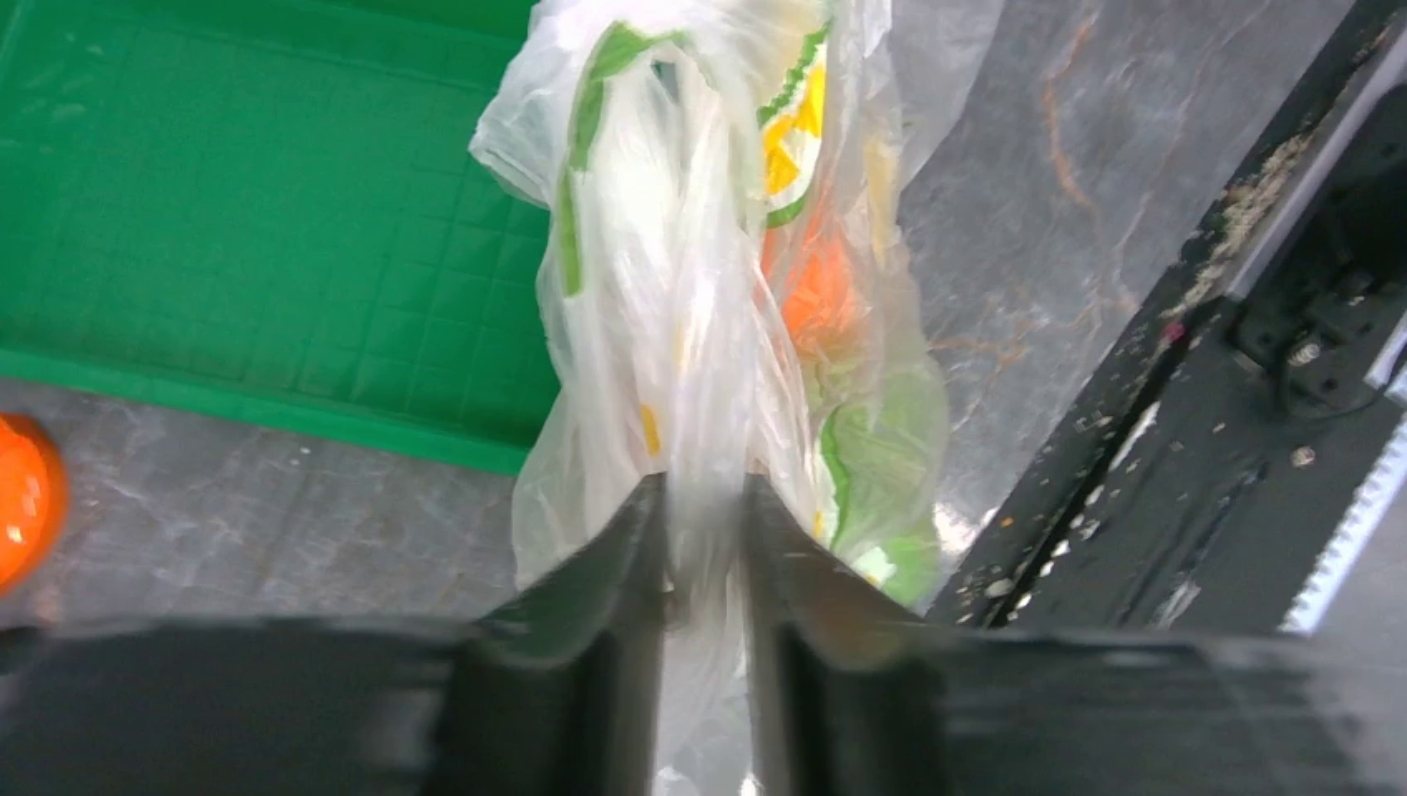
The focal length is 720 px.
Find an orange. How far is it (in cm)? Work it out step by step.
Location: (32, 471)
Edges: (33, 423), (33, 569)
Span in the image = 569 − 423 = 146 px
Actual span ≈ 6.9 cm
Distance from the camera = focal length × actual span / span in the image = 720 × 6.9 / 146 = 34.0 cm
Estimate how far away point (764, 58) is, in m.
0.146
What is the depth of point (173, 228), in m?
0.366
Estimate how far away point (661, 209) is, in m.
0.140
